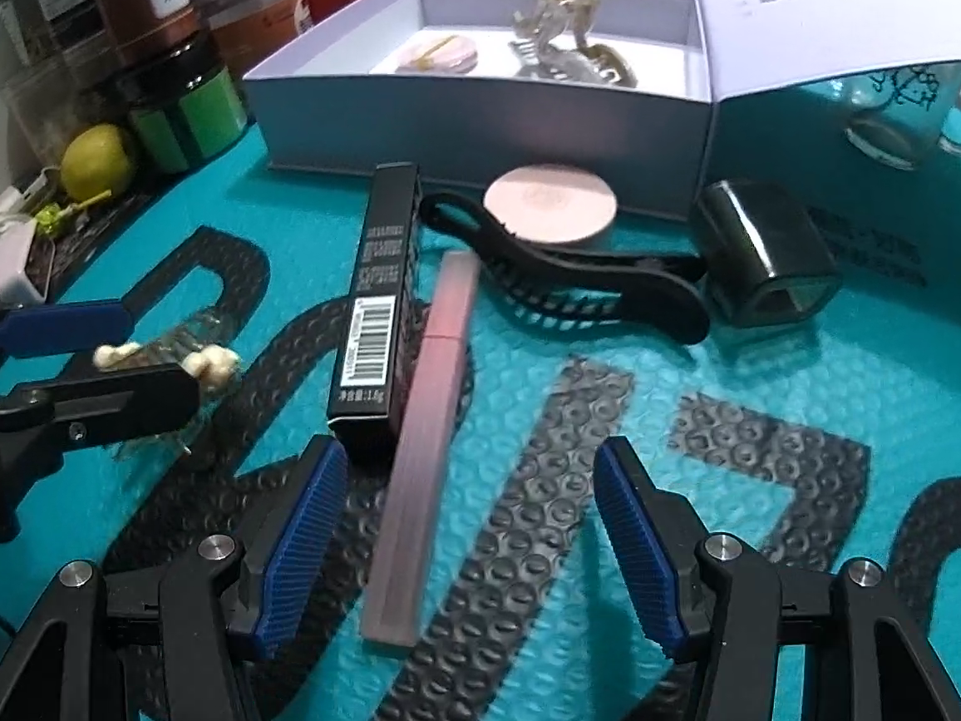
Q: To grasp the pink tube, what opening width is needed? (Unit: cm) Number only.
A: 1.4
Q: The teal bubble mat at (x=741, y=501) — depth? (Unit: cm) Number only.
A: 12.4
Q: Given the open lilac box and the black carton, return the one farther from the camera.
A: open lilac box
